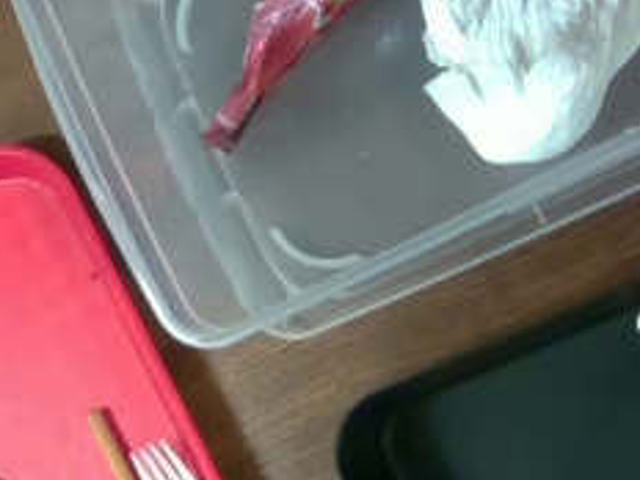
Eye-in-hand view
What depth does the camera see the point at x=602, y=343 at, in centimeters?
35.6 centimeters
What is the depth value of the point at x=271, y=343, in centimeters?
39.3 centimeters
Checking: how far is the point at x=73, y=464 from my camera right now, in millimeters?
413 millimeters
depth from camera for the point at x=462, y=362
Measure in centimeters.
36.6 centimeters
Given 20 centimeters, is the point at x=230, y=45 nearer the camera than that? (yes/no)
no
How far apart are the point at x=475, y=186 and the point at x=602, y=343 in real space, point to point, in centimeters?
7.4 centimeters
